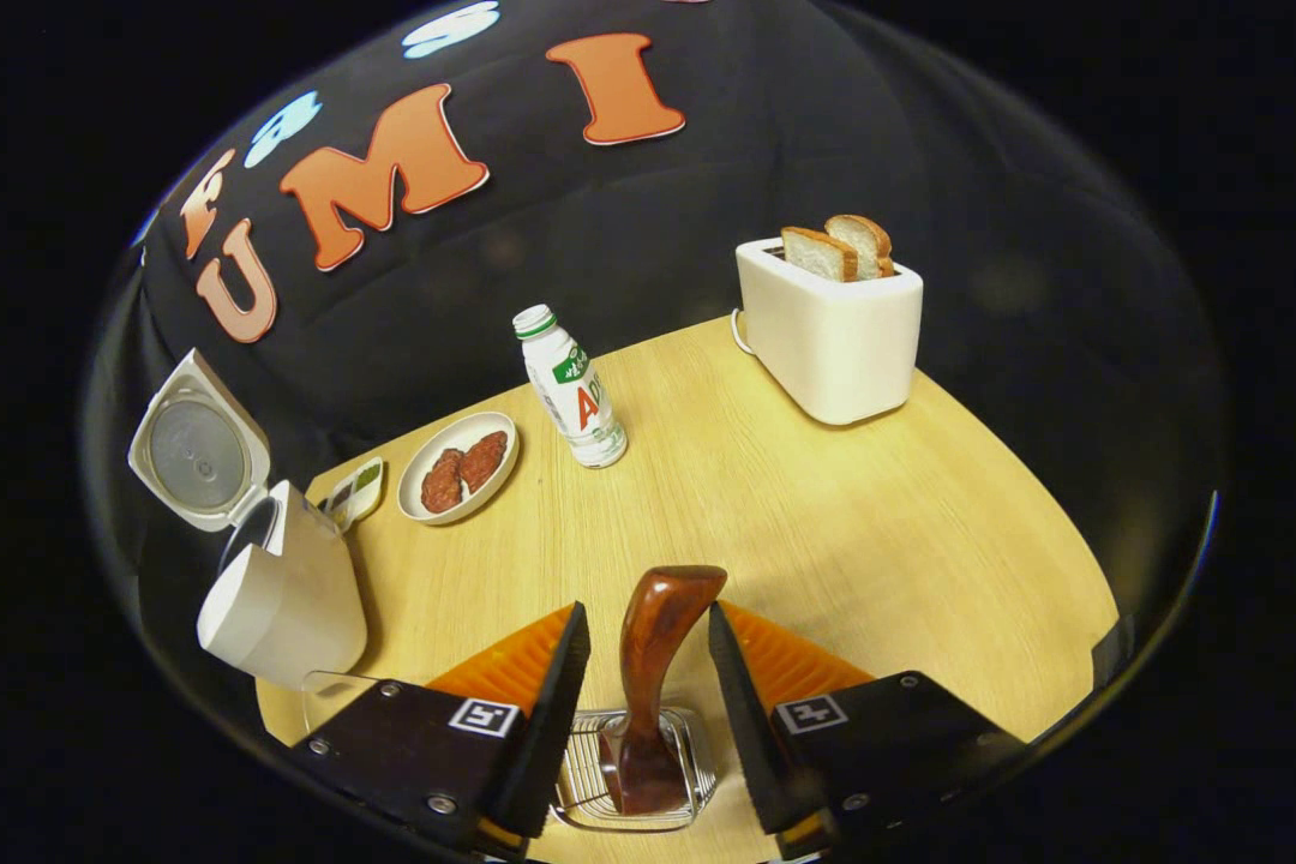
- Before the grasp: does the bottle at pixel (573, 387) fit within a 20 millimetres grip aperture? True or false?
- false
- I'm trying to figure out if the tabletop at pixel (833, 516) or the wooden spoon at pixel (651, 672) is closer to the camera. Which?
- the wooden spoon
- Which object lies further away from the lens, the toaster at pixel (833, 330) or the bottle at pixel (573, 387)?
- the bottle
